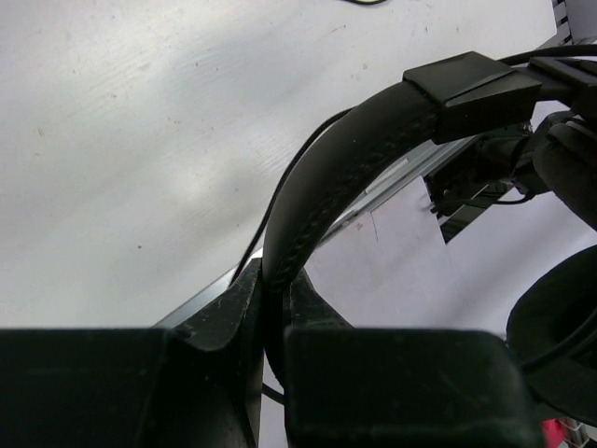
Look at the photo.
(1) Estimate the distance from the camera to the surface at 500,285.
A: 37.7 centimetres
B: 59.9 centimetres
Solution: B: 59.9 centimetres
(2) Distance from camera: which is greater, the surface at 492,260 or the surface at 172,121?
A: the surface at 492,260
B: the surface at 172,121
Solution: A: the surface at 492,260
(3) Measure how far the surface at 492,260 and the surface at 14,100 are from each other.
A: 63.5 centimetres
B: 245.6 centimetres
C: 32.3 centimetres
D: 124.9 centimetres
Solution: A: 63.5 centimetres
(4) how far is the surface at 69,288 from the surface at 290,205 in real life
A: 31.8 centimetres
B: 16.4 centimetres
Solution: A: 31.8 centimetres
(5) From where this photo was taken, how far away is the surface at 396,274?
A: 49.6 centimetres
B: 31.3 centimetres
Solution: A: 49.6 centimetres
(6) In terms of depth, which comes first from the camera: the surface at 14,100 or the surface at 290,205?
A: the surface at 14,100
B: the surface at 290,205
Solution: B: the surface at 290,205
